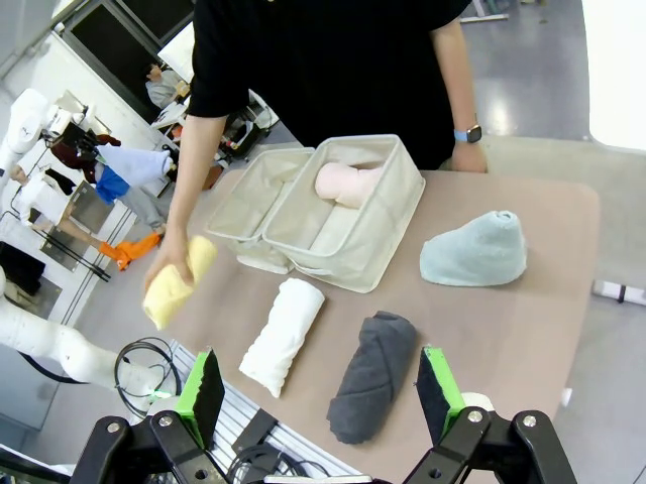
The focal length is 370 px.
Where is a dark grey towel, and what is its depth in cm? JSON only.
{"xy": [375, 373], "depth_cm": 51.9}
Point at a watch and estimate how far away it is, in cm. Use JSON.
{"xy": [471, 135], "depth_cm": 68.5}
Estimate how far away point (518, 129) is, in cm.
180.7
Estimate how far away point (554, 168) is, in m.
1.55
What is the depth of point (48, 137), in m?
0.79
